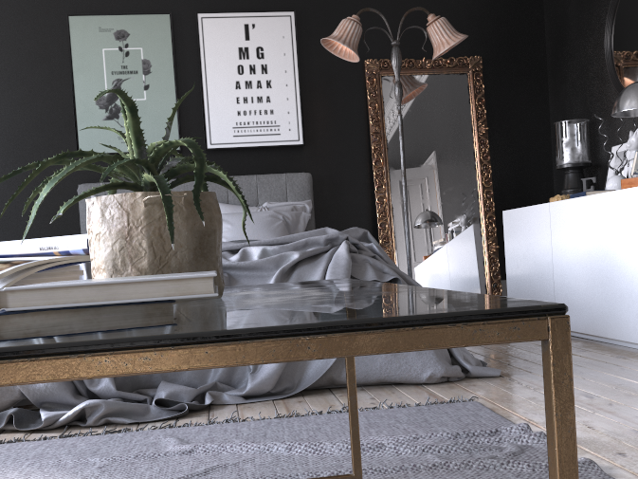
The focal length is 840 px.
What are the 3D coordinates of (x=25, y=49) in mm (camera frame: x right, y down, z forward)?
(-2238, -1440, 6605)

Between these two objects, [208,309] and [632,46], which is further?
[632,46]

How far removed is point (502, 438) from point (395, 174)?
4382 mm

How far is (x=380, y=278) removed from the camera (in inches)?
162

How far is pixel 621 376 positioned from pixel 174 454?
6.84ft

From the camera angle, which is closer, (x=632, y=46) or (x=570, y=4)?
(x=632, y=46)

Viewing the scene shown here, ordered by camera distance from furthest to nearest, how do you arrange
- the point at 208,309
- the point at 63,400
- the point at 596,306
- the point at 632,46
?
the point at 632,46 > the point at 596,306 > the point at 63,400 > the point at 208,309

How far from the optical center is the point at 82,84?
6.60 m

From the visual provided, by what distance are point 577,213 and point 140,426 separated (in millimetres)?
3047

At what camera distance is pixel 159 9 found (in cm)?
673

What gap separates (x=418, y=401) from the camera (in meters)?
3.44

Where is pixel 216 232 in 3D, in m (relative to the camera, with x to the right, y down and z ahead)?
(-0.18, -0.01, 1.51)

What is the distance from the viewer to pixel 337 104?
689 cm

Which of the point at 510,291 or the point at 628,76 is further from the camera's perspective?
the point at 510,291

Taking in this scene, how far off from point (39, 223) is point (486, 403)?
440 centimetres

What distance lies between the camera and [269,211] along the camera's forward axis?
6.22 metres

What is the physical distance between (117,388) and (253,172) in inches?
128

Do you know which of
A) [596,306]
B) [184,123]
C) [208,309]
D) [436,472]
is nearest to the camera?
[208,309]

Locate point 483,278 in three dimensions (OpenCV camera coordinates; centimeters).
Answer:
(134, 32, 680)

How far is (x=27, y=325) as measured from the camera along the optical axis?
2.82 feet

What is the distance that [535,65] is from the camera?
710 centimetres

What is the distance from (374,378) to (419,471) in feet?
5.10

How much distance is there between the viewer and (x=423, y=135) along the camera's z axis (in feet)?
22.6
